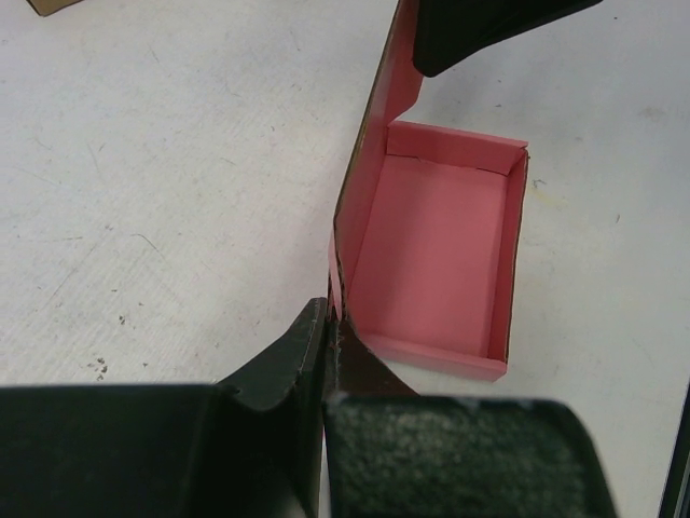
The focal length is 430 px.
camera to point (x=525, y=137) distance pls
26.6 cm

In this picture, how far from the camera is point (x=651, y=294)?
22.7 cm

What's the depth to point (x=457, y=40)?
17.5 cm

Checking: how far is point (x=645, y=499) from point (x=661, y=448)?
2.5 cm

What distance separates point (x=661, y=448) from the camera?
19.9 cm

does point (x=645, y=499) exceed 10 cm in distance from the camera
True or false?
True

